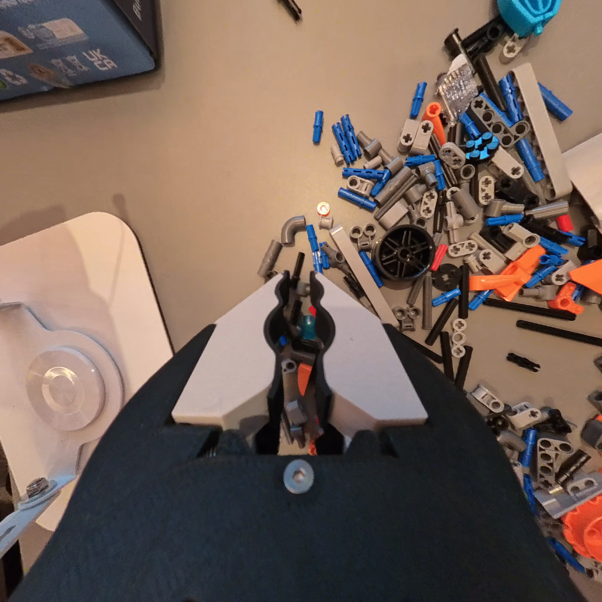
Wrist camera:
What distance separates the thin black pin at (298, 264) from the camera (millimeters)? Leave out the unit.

159

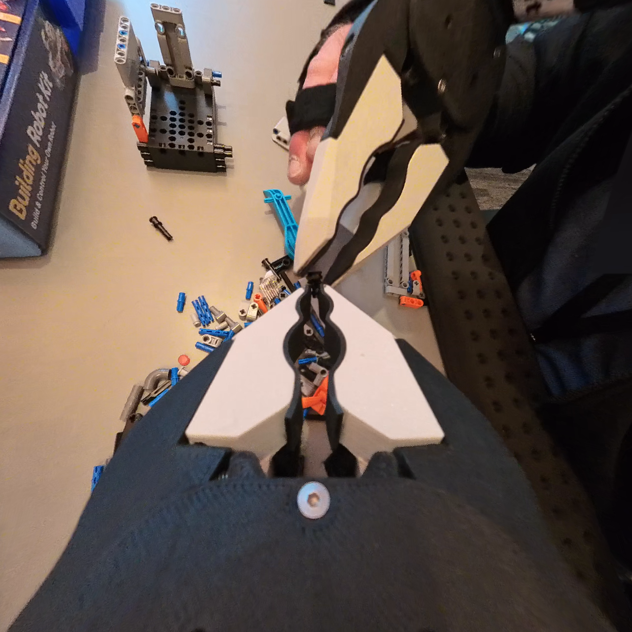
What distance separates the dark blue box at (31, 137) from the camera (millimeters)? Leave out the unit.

201

